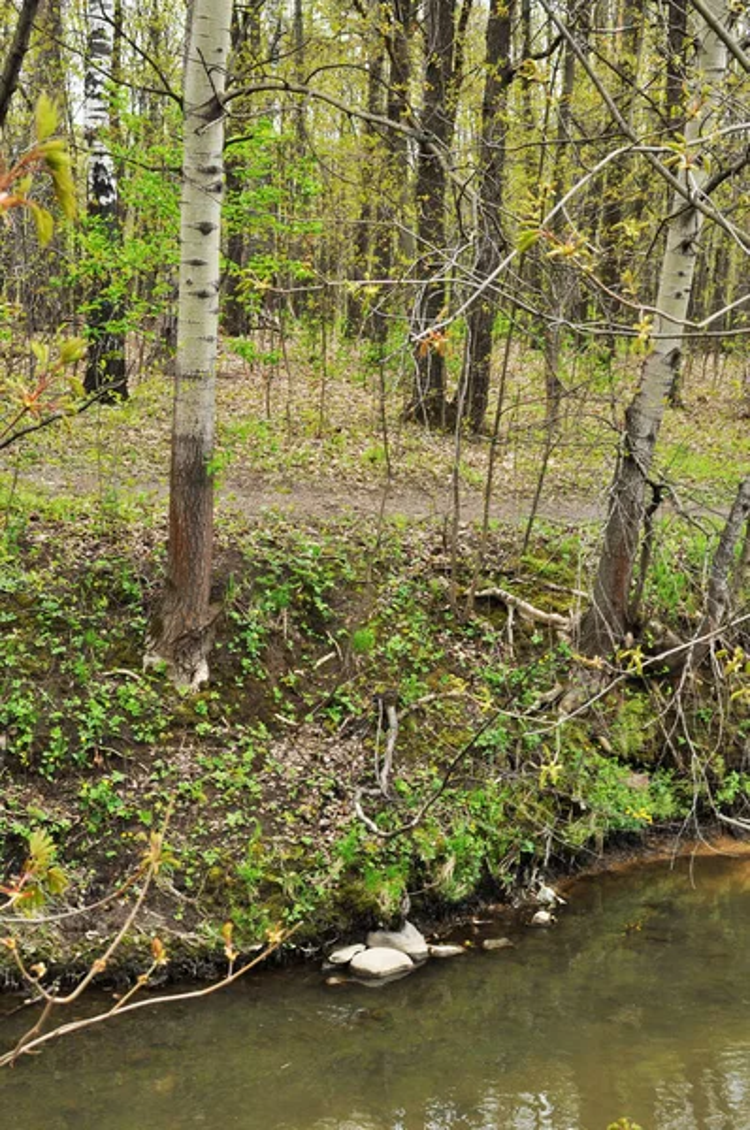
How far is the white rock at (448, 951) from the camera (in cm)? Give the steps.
Edge pixels: (428, 952), (467, 951)
Actual size ~ 25.7 cm
Size in the image = sqrt((467 - 428)**2 + (952 - 951)**2) = 39 px
Focal length ~ 960 px
Distance from the camera = focal length * actual size / size in the image = 960 * 25.7 / 39 = 632.6 cm
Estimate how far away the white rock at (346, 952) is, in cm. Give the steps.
Edge pixels: (327, 960), (365, 948)
Actual size ~ 25.3 cm
Size in the image = sqrt((365 - 327)**2 + (960 - 948)**2) = 40 px
Distance from the camera = focal length * actual size / size in the image = 960 * 25.3 / 40 = 607.2 cm
